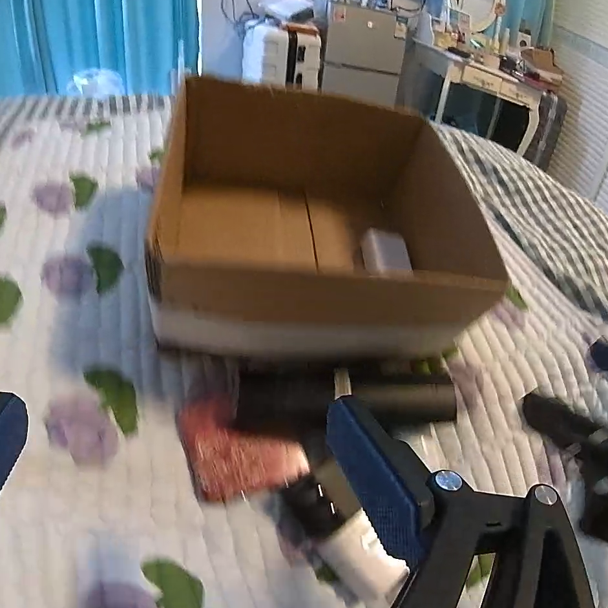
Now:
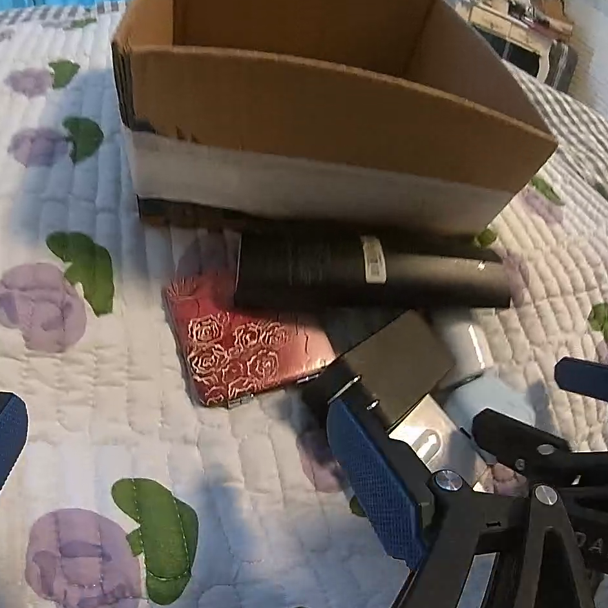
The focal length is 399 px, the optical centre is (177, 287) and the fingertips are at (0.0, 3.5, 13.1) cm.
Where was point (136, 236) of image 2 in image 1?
[153, 366]
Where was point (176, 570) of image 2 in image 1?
out of view
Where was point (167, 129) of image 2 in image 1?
[186, 304]
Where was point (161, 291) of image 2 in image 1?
[174, 413]
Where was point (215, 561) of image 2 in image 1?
out of view
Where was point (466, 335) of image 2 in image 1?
[420, 445]
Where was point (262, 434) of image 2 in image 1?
[250, 524]
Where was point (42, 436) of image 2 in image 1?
[88, 530]
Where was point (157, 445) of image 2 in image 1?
[174, 533]
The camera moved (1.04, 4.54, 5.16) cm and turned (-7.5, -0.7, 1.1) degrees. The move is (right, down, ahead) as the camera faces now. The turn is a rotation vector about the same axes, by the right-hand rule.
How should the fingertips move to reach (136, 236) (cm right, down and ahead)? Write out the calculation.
In image 1: (153, 366)
Lens distortion: small
Without the rotation = (153, 366) rotated by (7.5, 0.7, -1.1) degrees = (159, 313)
Disparity in y = 313 - 236 = 77 px
Pixels from centre = 313 - 287 = 26 px
Depth = (focal length * move down - pixels from centre * move ahead) / disparity = (399 * 4.54 - 26 * 5.16) / 77 = (1811.46 - 134.16) / 77 = 1677.3 / 77 = 21.8 cm
Right of the camera = (x - centre x) * depth / focal length = (136 - 177) * 21.8 / 399 = -2.2 cm
Down from the camera = (y - centre y) * depth / focal length = (236 - 287) * 21.8 / 399 = -2.8 cm
Offset = (right, down, depth) - fingertips = (-2.2, -2.8, 21.8) - (0.0, 3.5, 13.1) = (-2.2, -6.3, 8.7) cm
Between the fingers? no
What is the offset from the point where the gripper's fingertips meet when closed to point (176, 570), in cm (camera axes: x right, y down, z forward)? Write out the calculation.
In image 1: out of view, so can't triangulate
Estimated depth ~ 11.2 cm
Right of the camera ~ 0.0 cm
Down from the camera ~ 9.7 cm
Offset = (right, down, depth) - fingertips = (0.0, 9.7, 11.2) - (0.0, 3.5, 13.1) = (0.0, 6.2, -1.9) cm
Between the fingers? no
